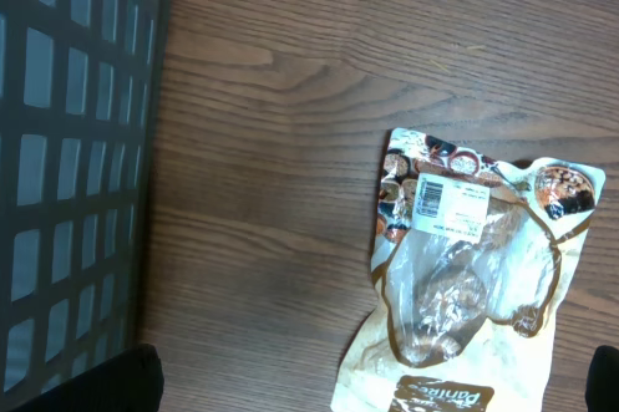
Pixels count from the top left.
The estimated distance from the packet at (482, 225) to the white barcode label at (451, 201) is 0.028 m.
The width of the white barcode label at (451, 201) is 0.048 m.
